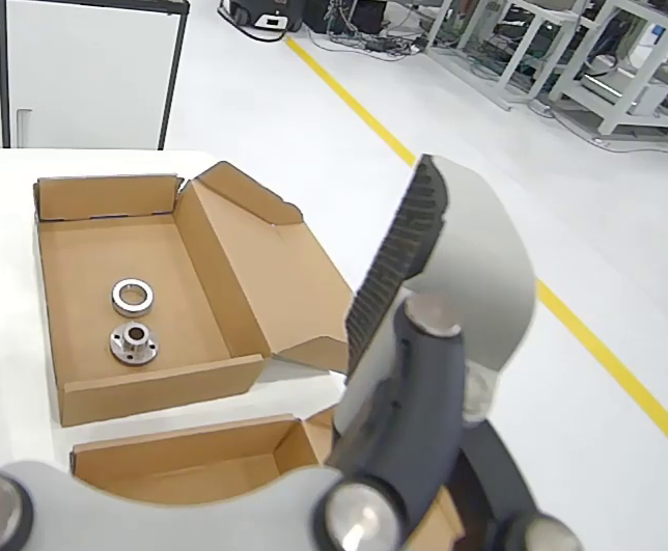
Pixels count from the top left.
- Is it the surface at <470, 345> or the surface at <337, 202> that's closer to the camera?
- the surface at <470, 345>
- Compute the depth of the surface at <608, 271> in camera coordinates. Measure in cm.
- 257 centimeters
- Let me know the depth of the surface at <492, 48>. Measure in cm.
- 440 centimeters
